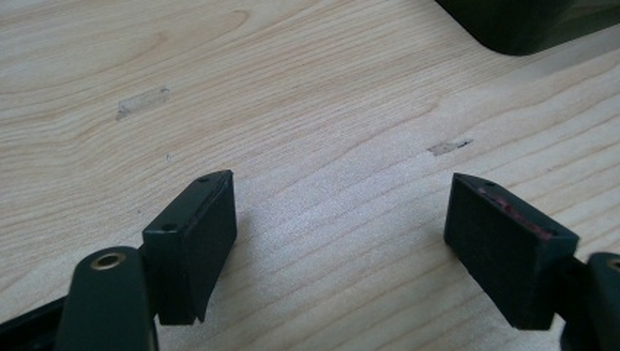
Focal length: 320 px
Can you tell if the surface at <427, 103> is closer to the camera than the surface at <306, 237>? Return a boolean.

false

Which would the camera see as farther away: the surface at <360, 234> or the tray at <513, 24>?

the tray at <513, 24>

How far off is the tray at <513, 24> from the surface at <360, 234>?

about 4.5 in

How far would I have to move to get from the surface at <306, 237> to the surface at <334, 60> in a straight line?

about 3.3 in

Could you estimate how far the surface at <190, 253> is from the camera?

about 2.4 in

